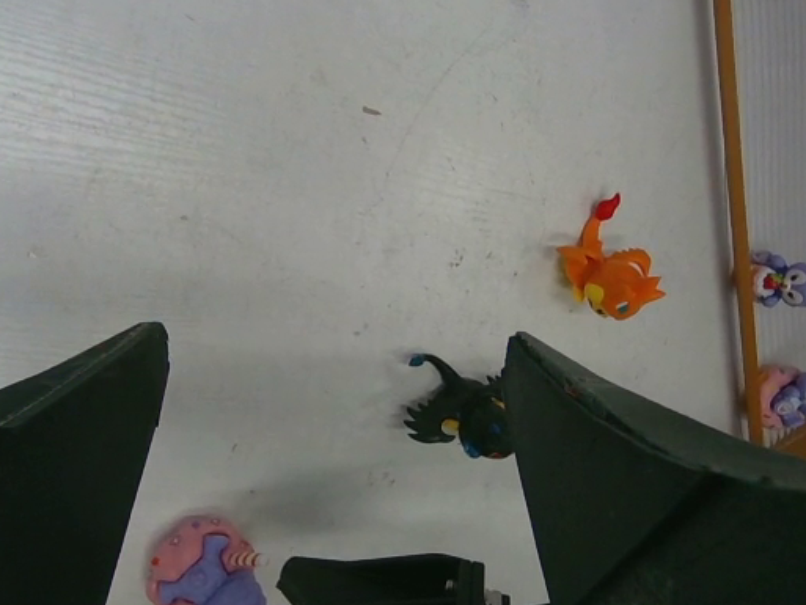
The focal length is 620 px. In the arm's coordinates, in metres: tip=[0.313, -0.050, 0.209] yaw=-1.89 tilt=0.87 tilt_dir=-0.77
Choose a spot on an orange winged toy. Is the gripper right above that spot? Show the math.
Orange winged toy: pixel (616, 283)
Spot straight below the gripper: (178, 259)
Error right in the picture ≈ 0.269 m
Error up in the picture ≈ -0.022 m
Picture right, in the arm's axes = (cos(yaw), sin(yaw)) = (cos(-1.89), sin(-1.89)) = (-0.314, -0.949)
Picture up, in the arm's axes = (-sin(yaw), cos(yaw)) = (0.949, -0.314)
Move = error right × picture right + error up × picture up = 0.269 × (-0.314, -0.949) + (-0.022) × (0.949, -0.314) = (-0.105, -0.248) m
New position = tip + move = (0.313, -0.050) + (-0.105, -0.248) = (0.208, -0.298) m
Distance to move = √((-0.105)² + (-0.248)²) = 0.269 m
Lined up (within 0.02 m)? 0.269 ≥ 0.02, so no
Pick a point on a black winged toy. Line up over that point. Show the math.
Black winged toy: pixel (467, 409)
Spot straight below the gripper: (178, 259)
Error right in the picture ≈ 0.168 m
Error up in the picture ≈ -0.097 m
Picture right, in the arm's axes = (cos(yaw), sin(yaw)) = (cos(-1.89), sin(-1.89)) = (-0.314, -0.949)
Picture up, in the arm's axes = (-sin(yaw), cos(yaw)) = (0.949, -0.314)
Move = error right × picture right + error up × picture up = 0.168 × (-0.314, -0.949) + (-0.097) × (0.949, -0.314) = (-0.145, -0.129) m
New position = tip + move = (0.313, -0.050) + (-0.145, -0.129) = (0.168, -0.179) m
Distance to move = √((-0.145)² + (-0.129)²) = 0.194 m
Lined up already (within 0.02 m)? 0.194 ≥ 0.02, so no
